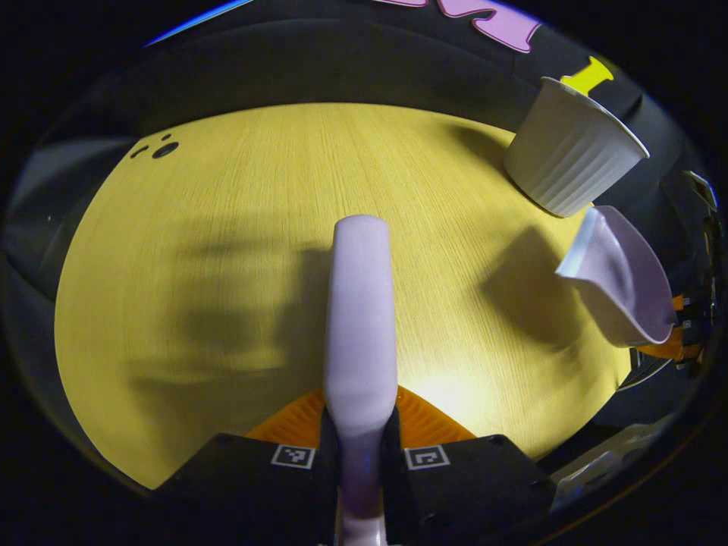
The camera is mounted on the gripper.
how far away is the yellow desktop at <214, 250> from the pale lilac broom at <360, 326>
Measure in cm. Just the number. 14.6
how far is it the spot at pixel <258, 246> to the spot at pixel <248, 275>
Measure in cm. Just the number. 2.8
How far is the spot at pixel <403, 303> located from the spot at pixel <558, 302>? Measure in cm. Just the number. 18.0
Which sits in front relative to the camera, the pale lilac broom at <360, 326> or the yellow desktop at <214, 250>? pale lilac broom
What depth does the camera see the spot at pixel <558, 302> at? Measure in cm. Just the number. 19.6
